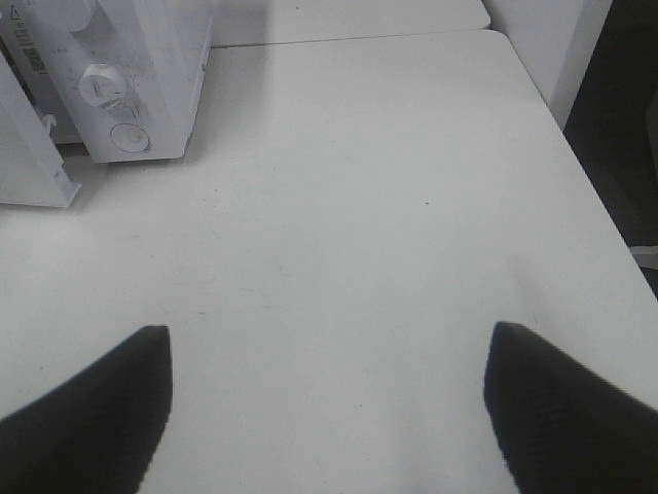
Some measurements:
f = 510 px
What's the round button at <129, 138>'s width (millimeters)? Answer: approximately 35mm
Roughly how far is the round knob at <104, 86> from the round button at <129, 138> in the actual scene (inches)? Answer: approximately 2.8in
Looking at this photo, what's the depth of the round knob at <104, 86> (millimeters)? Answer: approximately 444mm
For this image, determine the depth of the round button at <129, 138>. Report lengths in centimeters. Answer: approximately 50.5cm
